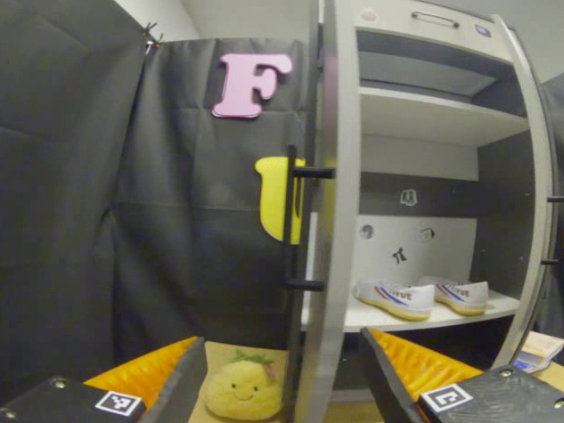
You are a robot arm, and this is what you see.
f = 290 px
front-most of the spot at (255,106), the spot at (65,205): spot at (65,205)
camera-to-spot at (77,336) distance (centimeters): 70.0
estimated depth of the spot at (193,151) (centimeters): 107.4
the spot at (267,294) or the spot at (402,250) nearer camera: spot at (402,250)
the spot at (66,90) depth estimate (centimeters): 67.0
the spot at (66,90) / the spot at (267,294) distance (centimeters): 111.1
